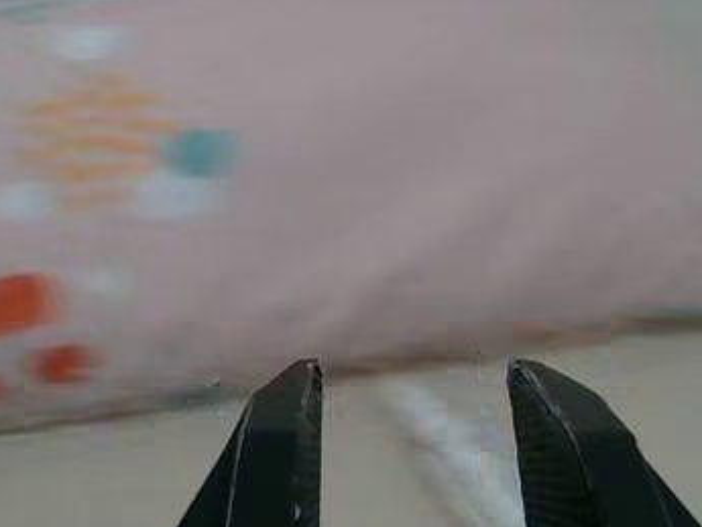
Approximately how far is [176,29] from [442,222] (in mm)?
140

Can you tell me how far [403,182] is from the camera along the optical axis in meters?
0.344

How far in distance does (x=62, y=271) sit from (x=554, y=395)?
0.262 metres

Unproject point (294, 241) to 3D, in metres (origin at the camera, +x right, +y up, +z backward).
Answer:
(-0.023, 0.009, -0.335)

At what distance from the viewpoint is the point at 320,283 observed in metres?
0.338

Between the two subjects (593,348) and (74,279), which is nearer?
(74,279)

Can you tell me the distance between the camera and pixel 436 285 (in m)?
0.346

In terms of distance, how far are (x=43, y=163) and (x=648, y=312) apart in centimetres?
26.6

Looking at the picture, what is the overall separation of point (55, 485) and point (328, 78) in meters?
0.208

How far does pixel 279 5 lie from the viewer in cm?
36.5

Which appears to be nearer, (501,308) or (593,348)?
(501,308)

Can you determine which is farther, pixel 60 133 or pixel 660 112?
pixel 660 112

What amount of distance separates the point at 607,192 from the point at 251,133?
0.502 ft

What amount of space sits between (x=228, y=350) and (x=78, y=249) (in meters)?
0.072

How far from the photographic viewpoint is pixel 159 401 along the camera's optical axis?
353mm

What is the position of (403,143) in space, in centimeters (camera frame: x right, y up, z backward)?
(2.2, 5.0, -34.6)

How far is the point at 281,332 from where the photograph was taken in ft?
1.114

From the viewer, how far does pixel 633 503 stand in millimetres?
78

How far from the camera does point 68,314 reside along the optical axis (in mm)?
321

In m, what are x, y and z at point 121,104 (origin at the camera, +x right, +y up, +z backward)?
(-0.094, 0.064, -0.337)

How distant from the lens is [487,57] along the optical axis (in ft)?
1.196
